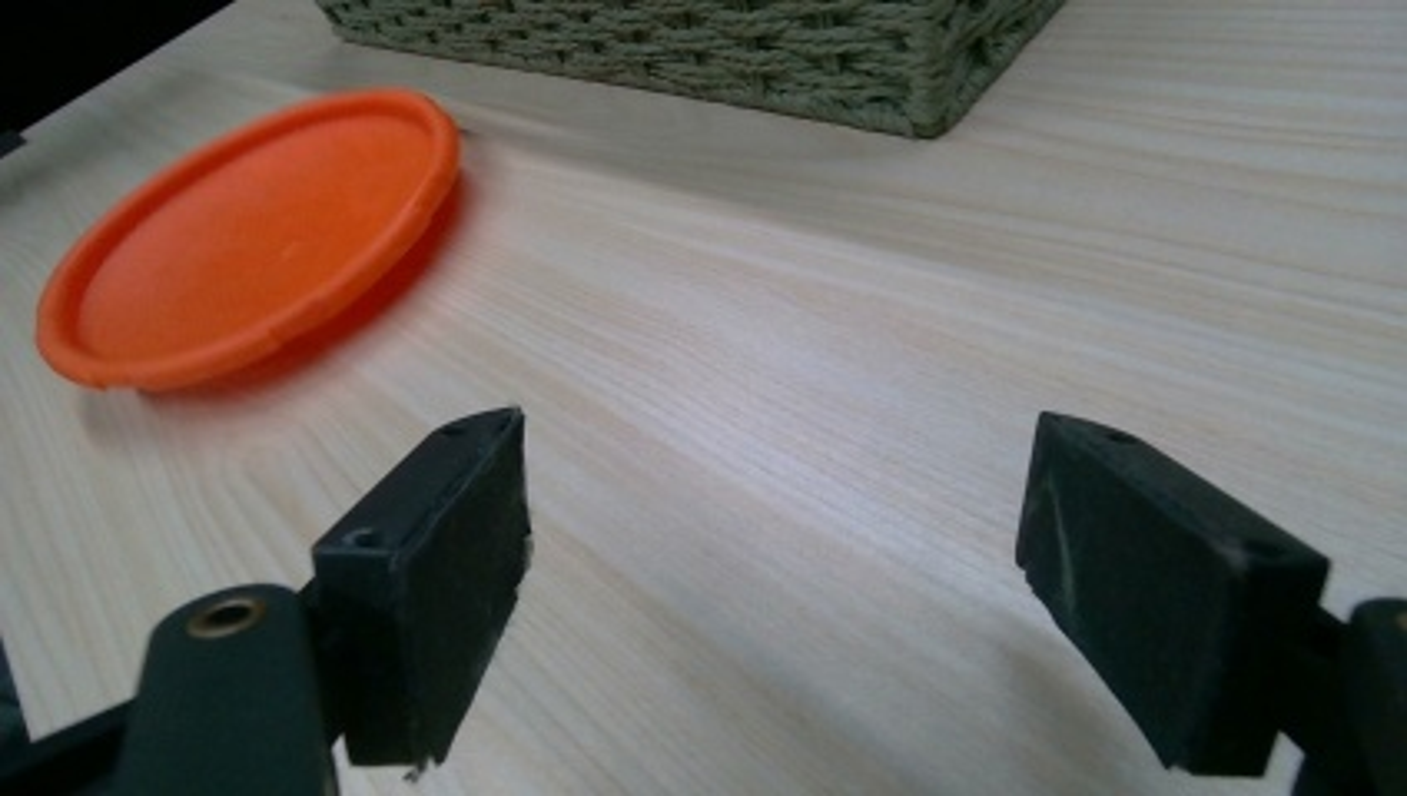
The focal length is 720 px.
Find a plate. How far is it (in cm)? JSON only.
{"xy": [250, 240], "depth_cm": 26.8}
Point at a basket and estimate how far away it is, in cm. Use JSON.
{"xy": [748, 51], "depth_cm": 21.7}
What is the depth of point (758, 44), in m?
0.213
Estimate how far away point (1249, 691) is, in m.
0.064
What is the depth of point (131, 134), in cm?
42.8
